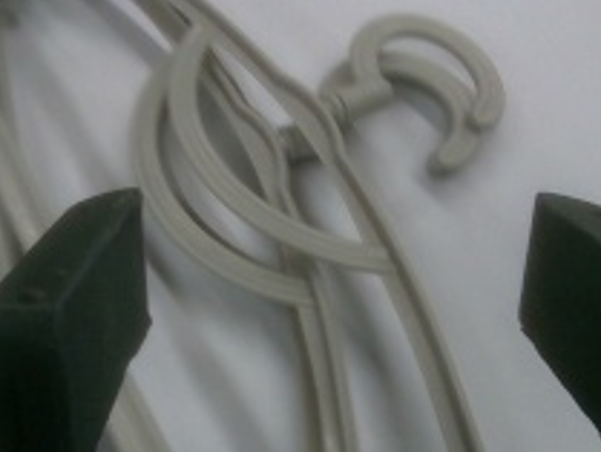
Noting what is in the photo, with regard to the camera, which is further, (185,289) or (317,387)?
(185,289)

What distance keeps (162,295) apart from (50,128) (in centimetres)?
8.9

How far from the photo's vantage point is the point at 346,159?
9.42 inches

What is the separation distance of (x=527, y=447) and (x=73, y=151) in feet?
0.631

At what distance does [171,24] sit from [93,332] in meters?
0.222

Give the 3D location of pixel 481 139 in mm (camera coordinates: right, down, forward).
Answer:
(73, -35, 253)

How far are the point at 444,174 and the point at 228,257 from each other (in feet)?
0.303

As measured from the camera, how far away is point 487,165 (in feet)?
0.811

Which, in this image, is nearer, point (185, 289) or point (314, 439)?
point (314, 439)

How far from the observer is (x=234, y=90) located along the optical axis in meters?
0.245

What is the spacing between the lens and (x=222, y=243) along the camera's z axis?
0.707ft

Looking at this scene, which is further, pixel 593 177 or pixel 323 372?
pixel 593 177

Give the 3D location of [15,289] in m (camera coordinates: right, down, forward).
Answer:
(-0.033, 0.007, 0.071)

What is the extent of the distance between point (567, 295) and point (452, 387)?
11.8cm

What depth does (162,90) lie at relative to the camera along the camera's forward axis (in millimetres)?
244

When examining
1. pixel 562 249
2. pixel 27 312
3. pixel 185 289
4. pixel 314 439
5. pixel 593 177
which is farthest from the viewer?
pixel 593 177

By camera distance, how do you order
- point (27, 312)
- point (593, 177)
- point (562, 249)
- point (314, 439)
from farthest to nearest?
point (593, 177), point (314, 439), point (562, 249), point (27, 312)

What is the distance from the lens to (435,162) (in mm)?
243

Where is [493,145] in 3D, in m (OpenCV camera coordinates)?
(0.077, -0.033, 0.253)

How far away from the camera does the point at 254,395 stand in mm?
202

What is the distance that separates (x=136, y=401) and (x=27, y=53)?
163 mm

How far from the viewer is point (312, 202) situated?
236mm

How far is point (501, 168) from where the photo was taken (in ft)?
0.810
